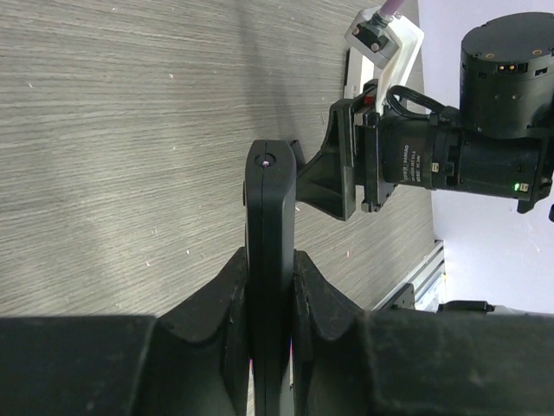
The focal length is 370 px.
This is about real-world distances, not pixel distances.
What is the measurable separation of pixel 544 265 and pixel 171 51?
0.734 meters

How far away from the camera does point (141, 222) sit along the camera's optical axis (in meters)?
0.255

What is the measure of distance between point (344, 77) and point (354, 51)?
3.5 cm

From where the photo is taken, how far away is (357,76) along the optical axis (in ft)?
1.515

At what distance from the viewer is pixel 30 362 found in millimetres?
31

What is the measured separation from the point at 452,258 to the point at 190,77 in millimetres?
692

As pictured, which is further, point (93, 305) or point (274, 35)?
point (274, 35)

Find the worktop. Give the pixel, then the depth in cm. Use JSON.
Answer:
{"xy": [66, 129], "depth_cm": 21.7}

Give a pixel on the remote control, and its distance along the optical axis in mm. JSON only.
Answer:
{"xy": [267, 198], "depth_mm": 88}

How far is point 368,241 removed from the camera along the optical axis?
52.3 cm

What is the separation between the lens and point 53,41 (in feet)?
0.695

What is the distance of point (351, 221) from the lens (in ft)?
1.590

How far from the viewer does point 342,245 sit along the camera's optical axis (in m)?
0.466

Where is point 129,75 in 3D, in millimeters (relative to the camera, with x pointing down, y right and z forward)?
(-88, -99, 248)

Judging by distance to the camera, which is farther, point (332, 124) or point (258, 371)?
point (332, 124)

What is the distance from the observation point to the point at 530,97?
0.213 m

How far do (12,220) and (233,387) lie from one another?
182 mm

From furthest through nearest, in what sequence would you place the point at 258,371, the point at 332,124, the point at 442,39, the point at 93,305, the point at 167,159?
1. the point at 442,39
2. the point at 332,124
3. the point at 167,159
4. the point at 93,305
5. the point at 258,371

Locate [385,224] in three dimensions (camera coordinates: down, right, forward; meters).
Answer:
(0.024, 0.165, 0.569)
